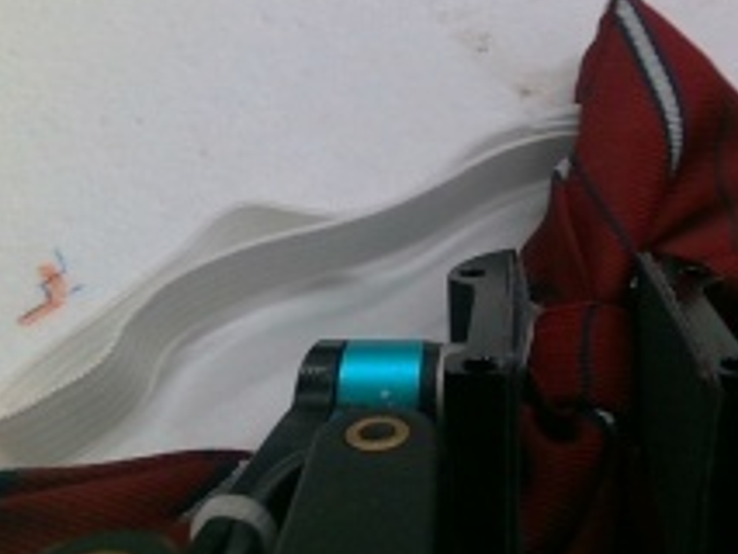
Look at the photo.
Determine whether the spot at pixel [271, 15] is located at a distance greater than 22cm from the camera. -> no
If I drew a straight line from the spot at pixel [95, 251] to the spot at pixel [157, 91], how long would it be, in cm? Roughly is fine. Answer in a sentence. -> Measured in 3D, the distance from the spot at pixel [95, 251] to the spot at pixel [157, 91] is 4cm.
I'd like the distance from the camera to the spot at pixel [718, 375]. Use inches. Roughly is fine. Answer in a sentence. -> In this image, the depth of the spot at pixel [718, 375] is roughly 3in.
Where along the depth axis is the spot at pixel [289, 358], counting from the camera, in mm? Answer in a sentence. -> From the lens, the spot at pixel [289, 358] is about 119mm away.
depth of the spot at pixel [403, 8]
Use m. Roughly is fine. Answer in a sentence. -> Relative to the camera, the spot at pixel [403, 8] sits at a depth of 0.16m.
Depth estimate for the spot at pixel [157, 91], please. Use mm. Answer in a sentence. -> The spot at pixel [157, 91] has a depth from the camera of 153mm.
